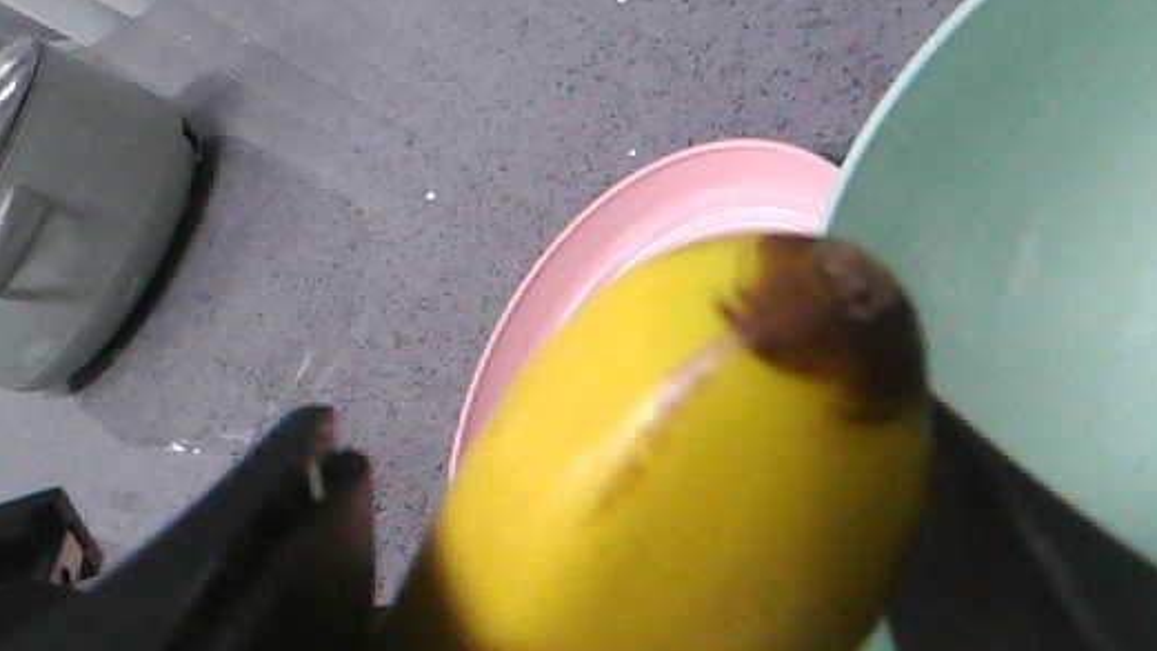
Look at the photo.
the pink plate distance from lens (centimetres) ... 38.5
